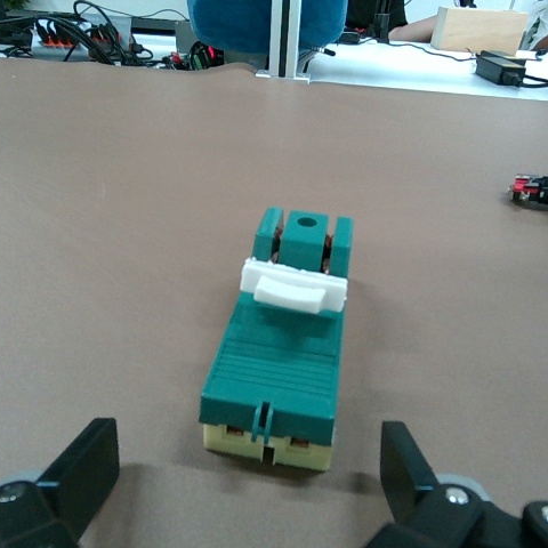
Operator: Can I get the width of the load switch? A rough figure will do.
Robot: 4 cm
